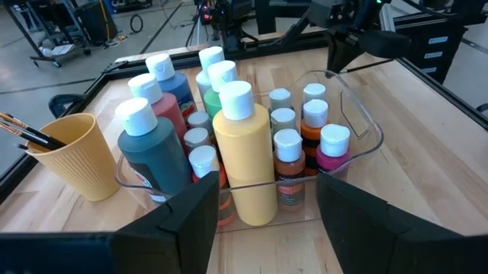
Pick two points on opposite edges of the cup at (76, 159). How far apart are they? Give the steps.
Actual size ≈ 7.6 cm
Edges: (62, 178), (100, 130)
Apparent size = √((100 - 62)² + (178 - 130)²) = 61 px
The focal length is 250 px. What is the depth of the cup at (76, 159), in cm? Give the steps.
Distance from the camera = focal length × actual size / apparent size = 250 × 7.6 / 61 = 31.1 cm
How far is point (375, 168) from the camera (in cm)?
32.4
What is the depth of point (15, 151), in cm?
204.4
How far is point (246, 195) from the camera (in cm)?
23.5
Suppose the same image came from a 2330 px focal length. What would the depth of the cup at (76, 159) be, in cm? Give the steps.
Distance from the camera = focal length × actual size / apparent size = 2330 × 7.6 / 61 = 290.3 cm
